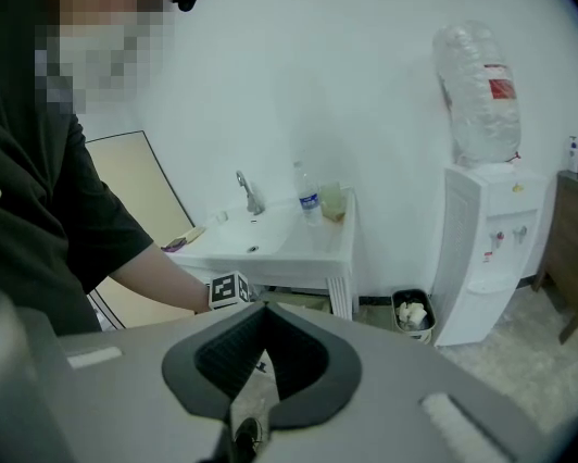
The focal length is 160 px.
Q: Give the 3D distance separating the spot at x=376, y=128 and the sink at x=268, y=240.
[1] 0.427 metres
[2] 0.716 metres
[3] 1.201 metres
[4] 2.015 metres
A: 2
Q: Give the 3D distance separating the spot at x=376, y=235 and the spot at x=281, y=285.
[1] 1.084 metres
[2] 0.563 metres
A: 2
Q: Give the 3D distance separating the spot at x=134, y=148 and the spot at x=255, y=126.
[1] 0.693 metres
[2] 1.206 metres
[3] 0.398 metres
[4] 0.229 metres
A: 2
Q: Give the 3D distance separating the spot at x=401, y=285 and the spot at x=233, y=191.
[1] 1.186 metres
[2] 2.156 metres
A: 1
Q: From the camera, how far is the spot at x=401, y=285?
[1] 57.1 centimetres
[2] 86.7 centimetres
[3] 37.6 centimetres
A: 2
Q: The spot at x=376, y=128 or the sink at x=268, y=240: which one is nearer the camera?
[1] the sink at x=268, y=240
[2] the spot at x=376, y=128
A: 2
